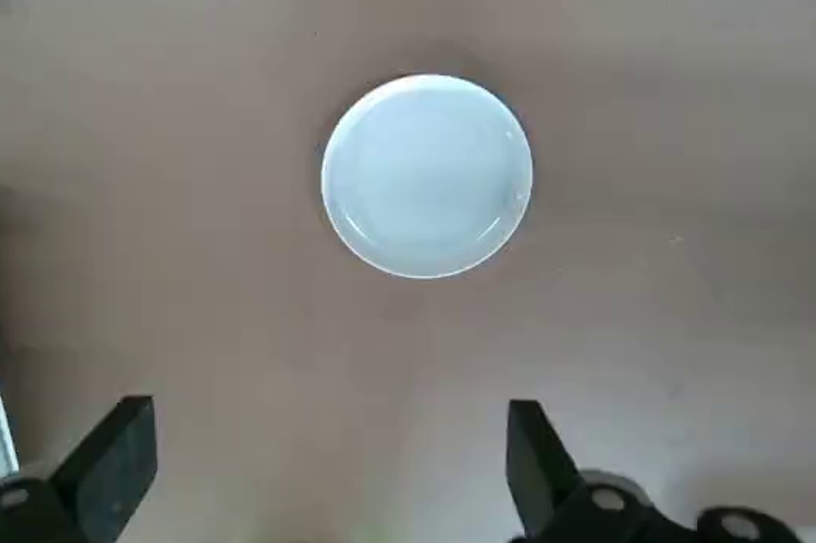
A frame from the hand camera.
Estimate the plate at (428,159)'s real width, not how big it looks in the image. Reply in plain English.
Looks like 18.7 cm.
